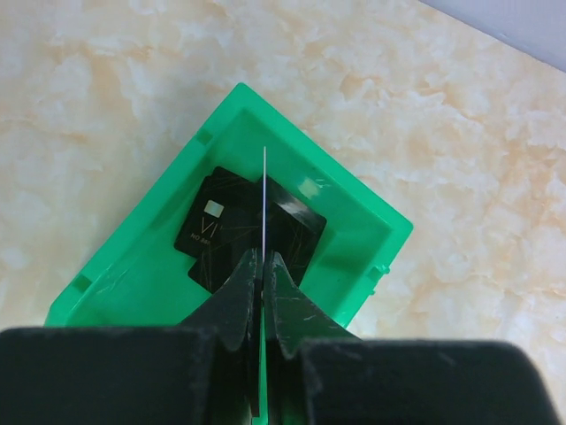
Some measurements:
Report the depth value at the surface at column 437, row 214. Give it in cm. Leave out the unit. 30.1
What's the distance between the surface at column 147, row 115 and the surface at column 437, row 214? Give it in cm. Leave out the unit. 22.7
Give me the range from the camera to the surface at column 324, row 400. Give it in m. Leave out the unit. 0.030
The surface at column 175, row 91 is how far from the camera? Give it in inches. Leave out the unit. 10.3
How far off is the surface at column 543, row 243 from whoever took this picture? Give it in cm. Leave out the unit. 32.2
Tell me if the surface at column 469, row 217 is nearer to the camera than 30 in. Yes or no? Yes.
